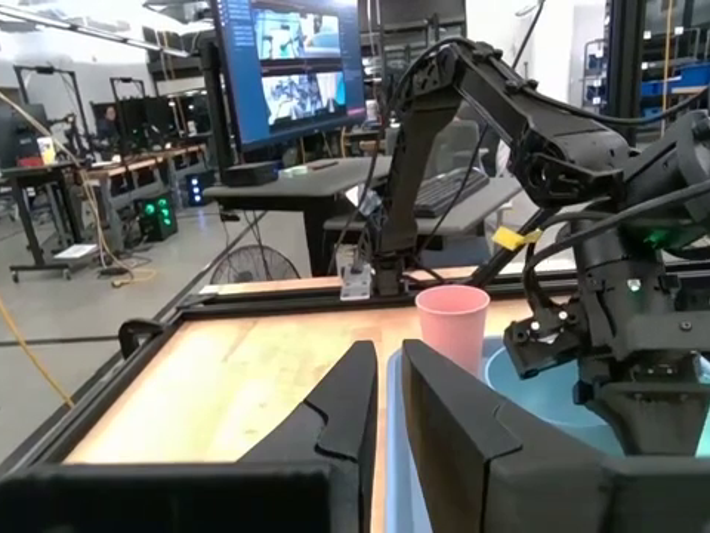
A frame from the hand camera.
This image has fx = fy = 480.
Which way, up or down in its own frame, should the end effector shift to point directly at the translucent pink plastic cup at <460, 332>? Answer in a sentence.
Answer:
You'd move down.
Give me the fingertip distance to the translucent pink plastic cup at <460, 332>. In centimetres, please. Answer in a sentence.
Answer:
The gap is 44.2 cm.
